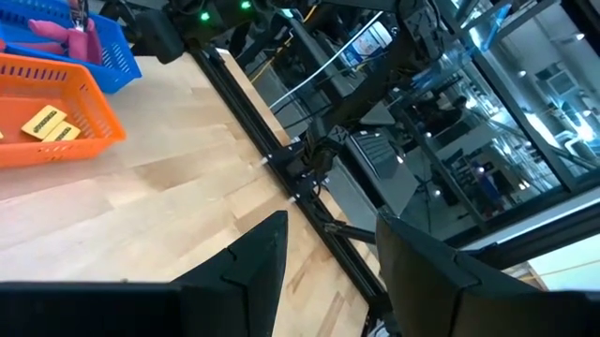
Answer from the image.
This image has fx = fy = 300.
With pixel x growing to the right, is the gripper's x-coordinate larger or smaller than the yellow eraser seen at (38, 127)'s in the camera image?

Larger.

Is the yellow eraser in the direction the gripper goes when it moves left in the camera image?

Yes.

